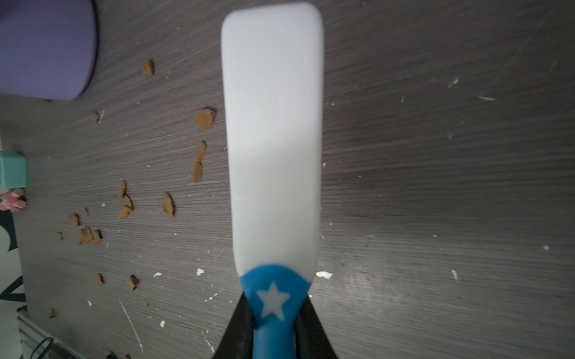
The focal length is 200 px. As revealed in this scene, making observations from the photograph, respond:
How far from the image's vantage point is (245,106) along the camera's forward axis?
0.063 meters

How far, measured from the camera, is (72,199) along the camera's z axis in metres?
0.335

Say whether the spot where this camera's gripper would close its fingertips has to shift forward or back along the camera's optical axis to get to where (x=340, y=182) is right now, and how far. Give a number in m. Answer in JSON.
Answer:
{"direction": "forward", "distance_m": 0.051}

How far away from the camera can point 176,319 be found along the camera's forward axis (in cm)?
24.2

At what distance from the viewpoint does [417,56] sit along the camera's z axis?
12.1 cm

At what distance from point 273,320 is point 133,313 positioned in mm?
326

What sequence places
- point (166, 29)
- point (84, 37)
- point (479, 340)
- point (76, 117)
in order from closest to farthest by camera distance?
point (479, 340) → point (166, 29) → point (84, 37) → point (76, 117)

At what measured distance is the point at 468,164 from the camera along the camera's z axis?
0.378 feet

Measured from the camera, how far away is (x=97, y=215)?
0.304 m

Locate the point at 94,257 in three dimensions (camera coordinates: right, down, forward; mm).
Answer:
(-290, 114, 319)

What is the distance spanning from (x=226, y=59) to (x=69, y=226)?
0.461 m

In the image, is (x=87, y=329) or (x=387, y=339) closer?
(x=387, y=339)

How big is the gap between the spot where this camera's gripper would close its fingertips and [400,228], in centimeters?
9.1

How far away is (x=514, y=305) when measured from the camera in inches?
4.38

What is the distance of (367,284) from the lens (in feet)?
0.469

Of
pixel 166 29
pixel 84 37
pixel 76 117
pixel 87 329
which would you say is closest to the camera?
pixel 166 29

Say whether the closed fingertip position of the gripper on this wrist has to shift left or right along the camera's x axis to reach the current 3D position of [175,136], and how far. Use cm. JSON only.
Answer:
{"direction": "left", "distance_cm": 10.9}

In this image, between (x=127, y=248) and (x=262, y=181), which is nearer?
(x=262, y=181)

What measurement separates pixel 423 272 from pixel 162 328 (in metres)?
0.296

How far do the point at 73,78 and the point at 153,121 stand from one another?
13.1cm

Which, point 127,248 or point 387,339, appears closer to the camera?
point 387,339

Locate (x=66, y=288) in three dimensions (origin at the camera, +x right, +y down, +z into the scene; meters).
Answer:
(-0.394, 0.188, 0.376)

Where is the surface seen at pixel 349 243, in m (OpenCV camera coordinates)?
(0.053, 0.043, 0.146)

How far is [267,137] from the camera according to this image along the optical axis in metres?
0.063

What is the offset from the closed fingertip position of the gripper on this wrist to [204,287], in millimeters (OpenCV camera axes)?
(-79, 57, 122)

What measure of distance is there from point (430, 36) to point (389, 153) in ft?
0.217

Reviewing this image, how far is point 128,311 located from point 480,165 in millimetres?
414
